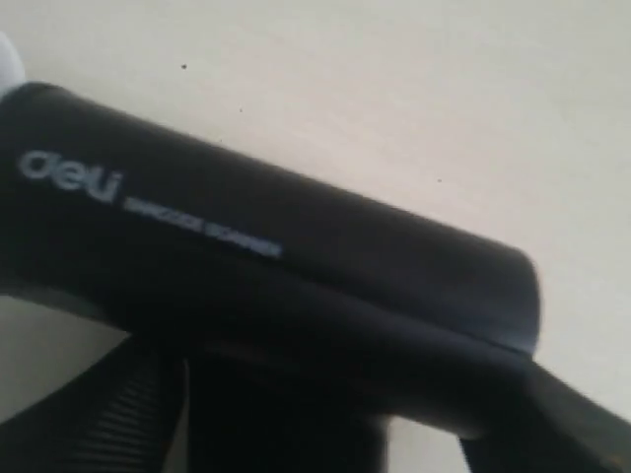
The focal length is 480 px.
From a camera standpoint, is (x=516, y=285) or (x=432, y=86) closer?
(x=516, y=285)

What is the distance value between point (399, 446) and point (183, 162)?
0.098m

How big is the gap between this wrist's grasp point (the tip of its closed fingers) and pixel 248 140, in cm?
6.6

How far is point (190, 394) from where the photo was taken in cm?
10.7

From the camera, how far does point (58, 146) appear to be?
0.078m

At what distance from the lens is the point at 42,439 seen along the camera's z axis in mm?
67

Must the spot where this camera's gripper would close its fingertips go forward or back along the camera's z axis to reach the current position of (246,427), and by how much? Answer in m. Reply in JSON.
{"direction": "back", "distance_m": 0.021}

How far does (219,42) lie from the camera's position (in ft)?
0.500

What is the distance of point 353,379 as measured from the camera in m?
0.081

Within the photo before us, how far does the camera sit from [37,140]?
78 millimetres

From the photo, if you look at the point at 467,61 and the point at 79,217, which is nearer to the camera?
the point at 79,217

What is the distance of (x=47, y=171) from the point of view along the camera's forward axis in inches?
2.99

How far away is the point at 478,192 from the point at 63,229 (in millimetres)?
115

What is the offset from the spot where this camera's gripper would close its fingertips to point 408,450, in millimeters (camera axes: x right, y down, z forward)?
(24, 29, 11)

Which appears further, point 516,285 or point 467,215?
point 467,215

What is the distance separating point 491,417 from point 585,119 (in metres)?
0.109

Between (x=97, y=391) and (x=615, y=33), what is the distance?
181 millimetres

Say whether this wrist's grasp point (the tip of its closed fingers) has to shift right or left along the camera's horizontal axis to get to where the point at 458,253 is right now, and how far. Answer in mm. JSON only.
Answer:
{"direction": "right", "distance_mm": 24}

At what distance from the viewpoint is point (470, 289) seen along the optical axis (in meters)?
0.082

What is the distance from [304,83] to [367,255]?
0.086m

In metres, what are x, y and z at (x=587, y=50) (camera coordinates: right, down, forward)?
(0.089, -0.054, 0.160)

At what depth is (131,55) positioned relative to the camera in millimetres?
150

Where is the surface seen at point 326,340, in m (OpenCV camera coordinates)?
(0.002, 0.020, 0.078)

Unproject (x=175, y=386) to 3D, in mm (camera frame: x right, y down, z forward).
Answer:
(-31, 39, 111)
